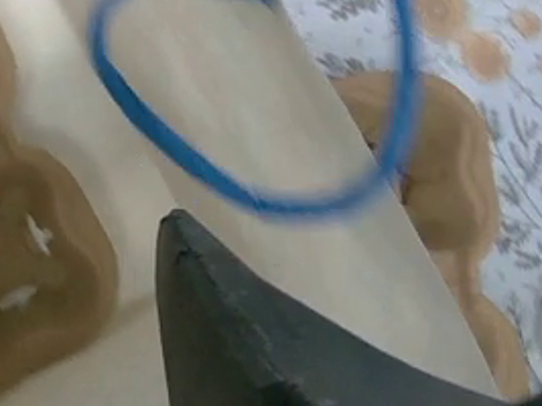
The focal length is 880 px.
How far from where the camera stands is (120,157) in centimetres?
45.9

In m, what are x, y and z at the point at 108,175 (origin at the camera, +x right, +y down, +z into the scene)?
(-0.085, -0.014, 0.457)

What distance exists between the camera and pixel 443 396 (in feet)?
0.26

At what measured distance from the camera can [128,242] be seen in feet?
1.50

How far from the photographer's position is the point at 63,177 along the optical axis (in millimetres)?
415

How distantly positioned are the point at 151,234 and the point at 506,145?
22.7cm

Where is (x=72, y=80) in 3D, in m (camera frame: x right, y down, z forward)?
(-0.104, -0.064, 0.450)

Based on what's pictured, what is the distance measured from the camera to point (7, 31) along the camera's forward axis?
1.444ft

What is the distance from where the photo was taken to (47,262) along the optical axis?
0.40 meters

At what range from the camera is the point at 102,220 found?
451mm

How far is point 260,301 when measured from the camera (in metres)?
0.11

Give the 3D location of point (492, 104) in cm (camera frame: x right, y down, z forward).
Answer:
(12.7, -6.0, 56.2)

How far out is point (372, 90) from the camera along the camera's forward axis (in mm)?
475
